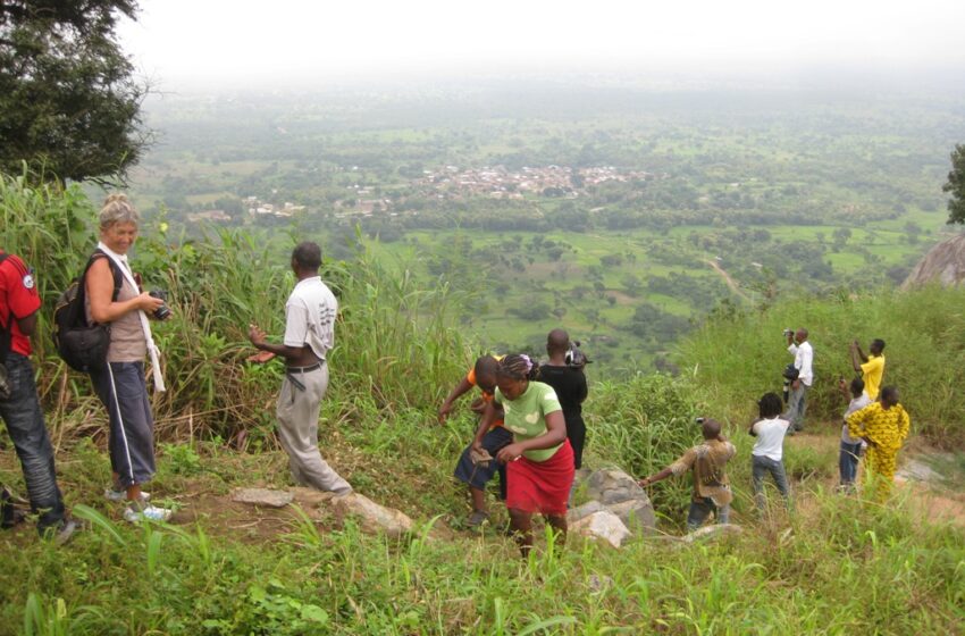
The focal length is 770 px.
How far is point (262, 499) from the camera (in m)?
3.859
